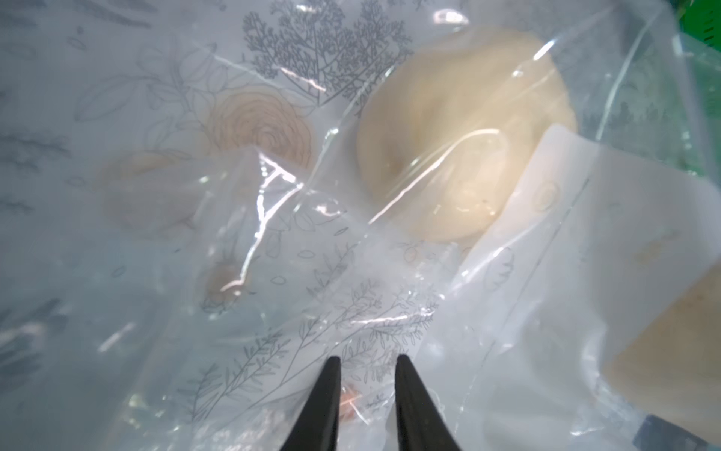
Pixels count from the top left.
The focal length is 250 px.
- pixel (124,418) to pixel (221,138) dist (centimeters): 10.0
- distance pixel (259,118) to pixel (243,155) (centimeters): 1.5
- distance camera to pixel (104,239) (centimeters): 8.5
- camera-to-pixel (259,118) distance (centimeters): 10.3
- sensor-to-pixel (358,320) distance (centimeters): 12.8
